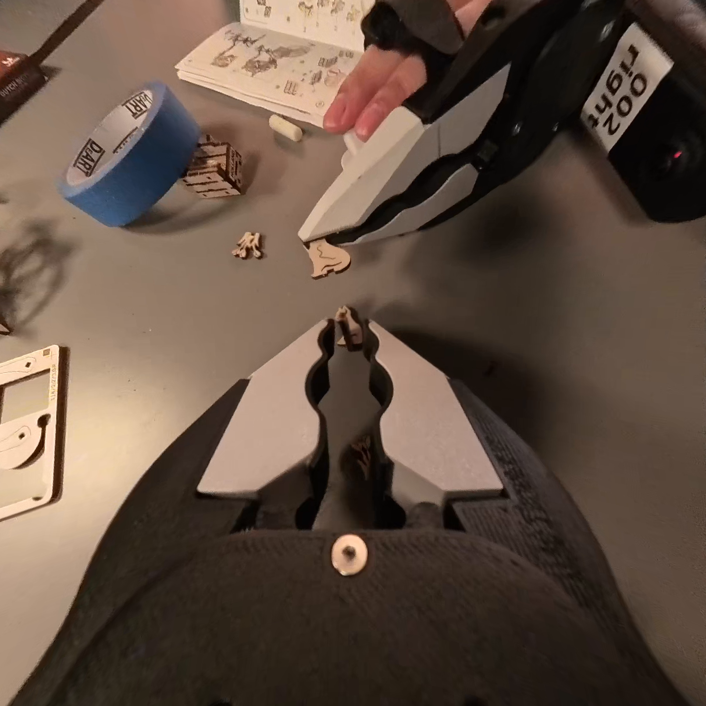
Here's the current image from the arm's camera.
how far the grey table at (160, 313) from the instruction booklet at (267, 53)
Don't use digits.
twenty-four centimetres
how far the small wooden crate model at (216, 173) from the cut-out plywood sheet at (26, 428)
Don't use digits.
eighteen centimetres
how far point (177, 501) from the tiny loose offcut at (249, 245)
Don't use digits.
seventeen centimetres
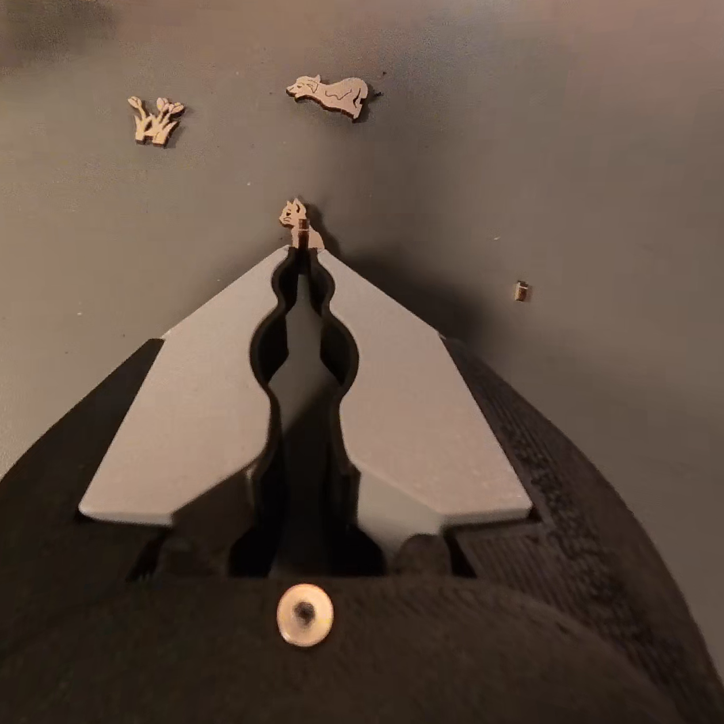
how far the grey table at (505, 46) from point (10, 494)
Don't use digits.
twenty-three centimetres
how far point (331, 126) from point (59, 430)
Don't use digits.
fourteen centimetres
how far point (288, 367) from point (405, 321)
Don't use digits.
six centimetres
